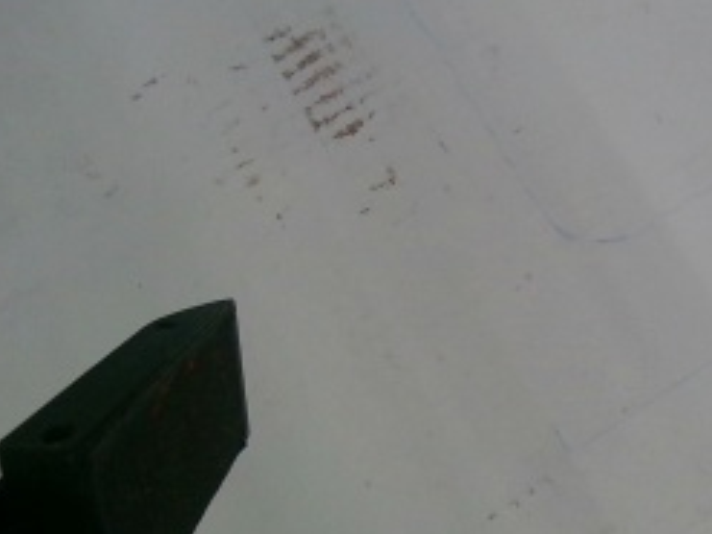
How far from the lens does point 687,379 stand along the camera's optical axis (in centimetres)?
27.4

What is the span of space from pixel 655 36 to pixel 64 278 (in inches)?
12.76

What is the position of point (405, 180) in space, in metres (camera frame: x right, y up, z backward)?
(0.025, 0.043, -0.315)

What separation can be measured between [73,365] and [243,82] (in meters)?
0.159

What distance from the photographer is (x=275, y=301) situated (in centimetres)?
30.5

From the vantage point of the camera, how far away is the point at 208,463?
0.087 meters

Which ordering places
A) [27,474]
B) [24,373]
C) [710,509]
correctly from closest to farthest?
1. [27,474]
2. [710,509]
3. [24,373]

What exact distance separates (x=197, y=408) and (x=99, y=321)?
248mm

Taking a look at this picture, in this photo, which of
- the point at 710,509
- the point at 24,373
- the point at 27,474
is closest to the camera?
the point at 27,474

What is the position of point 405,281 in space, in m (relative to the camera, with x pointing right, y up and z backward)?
(0.024, -0.007, -0.301)

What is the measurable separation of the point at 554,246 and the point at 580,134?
0.063m

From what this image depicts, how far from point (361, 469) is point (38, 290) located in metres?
0.173

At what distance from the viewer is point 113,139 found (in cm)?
33.6

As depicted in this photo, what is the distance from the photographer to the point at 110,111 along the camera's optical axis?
0.340 meters

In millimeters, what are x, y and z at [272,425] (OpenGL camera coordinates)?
(-37, -72, -291)

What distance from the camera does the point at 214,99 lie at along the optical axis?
0.336m

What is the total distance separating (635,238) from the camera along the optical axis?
29.4cm

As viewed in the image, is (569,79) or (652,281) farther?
(569,79)

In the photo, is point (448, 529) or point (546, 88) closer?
point (448, 529)

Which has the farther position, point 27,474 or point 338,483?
point 338,483

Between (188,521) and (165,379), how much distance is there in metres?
0.019

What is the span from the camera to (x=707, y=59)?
31.5cm

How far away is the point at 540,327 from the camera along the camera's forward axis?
0.288m
